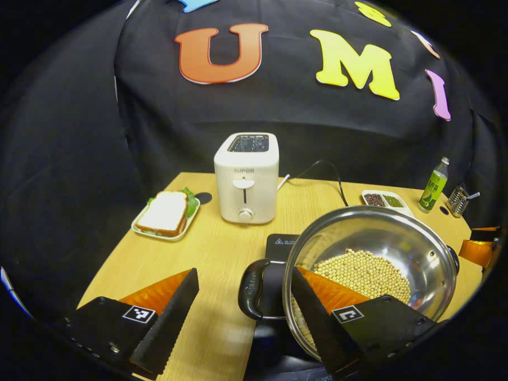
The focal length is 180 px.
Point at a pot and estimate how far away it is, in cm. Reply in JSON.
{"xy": [369, 228], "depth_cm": 22.0}
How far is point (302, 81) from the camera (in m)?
0.43
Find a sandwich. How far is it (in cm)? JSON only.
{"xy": [171, 207], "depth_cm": 37.0}
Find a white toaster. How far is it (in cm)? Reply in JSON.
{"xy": [246, 155], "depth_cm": 32.5}
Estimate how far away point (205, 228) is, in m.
0.37
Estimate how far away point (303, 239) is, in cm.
17.9
